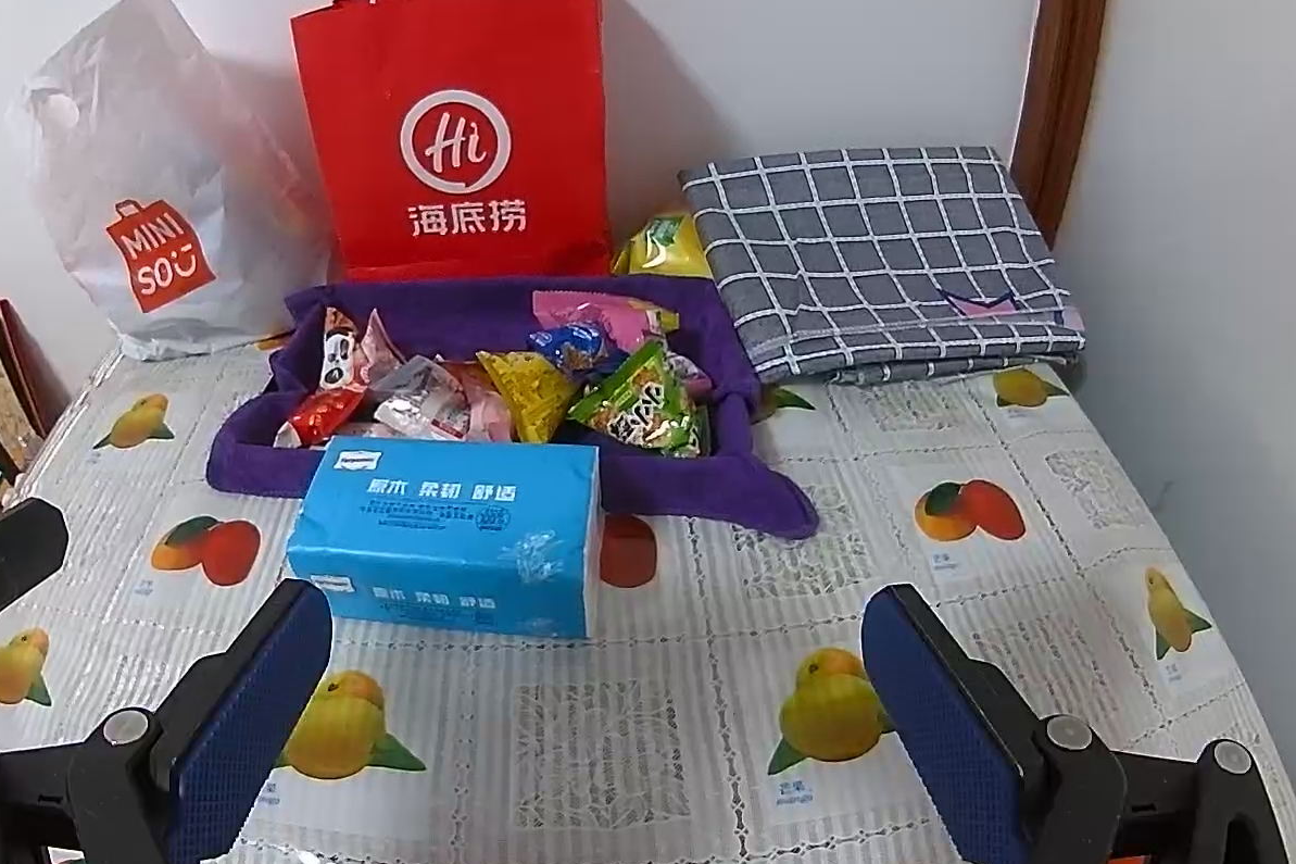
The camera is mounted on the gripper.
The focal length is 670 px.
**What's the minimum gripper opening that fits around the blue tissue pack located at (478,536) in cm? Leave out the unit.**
9.8

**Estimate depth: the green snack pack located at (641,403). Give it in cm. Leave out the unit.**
40.2

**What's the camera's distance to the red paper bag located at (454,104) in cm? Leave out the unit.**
44.8

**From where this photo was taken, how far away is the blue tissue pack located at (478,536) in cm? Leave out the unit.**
30.9

